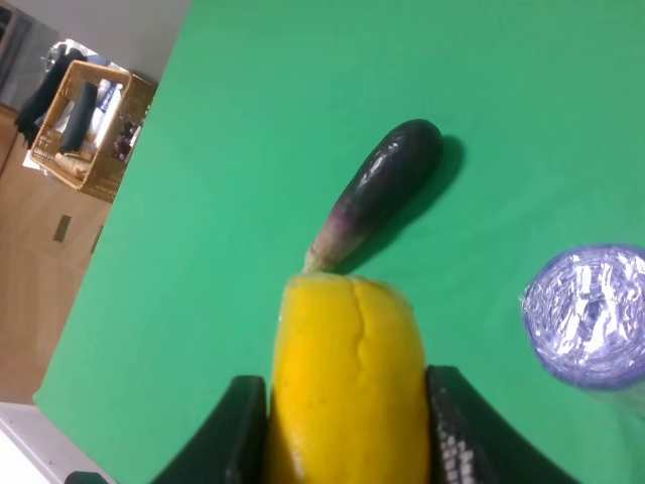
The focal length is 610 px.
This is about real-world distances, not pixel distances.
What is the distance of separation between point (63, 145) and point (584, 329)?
8.754ft

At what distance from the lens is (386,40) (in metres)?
0.590

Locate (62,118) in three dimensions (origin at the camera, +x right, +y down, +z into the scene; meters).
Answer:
(-1.240, -0.617, 2.960)

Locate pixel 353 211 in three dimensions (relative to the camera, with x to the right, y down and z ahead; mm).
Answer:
(28, -29, 504)

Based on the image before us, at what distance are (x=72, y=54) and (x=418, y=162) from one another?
10.773 ft

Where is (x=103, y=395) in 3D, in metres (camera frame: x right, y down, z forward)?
(-0.267, 0.184, 0.755)

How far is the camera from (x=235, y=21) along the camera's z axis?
32.92 inches

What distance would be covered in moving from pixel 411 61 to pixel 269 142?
19.3 centimetres

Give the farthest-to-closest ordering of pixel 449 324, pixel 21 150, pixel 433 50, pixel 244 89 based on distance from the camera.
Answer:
pixel 21 150, pixel 244 89, pixel 433 50, pixel 449 324

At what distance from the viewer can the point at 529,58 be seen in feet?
1.508

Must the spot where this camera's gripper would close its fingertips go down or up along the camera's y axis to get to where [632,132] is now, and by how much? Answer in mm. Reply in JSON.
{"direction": "up", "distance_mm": 102}

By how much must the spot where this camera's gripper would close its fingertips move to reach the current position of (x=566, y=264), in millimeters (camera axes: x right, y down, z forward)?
(102, -23, 146)

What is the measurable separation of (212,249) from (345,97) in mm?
229

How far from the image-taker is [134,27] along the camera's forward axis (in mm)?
1342

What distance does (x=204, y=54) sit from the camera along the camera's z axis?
87.4cm

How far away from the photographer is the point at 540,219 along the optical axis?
1.347 ft

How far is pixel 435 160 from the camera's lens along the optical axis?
1.587ft

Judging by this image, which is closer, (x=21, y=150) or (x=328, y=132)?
(x=328, y=132)

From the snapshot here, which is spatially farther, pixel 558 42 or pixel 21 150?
pixel 21 150

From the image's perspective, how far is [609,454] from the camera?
33.2cm

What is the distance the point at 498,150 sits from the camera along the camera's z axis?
1.490 ft

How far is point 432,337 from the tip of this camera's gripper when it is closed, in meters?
0.330

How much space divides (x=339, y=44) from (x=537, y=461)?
1.997 ft

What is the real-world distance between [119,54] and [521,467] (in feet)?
5.329

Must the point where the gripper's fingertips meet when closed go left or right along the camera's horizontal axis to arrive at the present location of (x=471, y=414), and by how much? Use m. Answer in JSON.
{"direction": "right", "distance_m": 0.019}

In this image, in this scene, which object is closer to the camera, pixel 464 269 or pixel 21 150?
pixel 464 269

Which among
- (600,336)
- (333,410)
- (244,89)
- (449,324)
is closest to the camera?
(333,410)
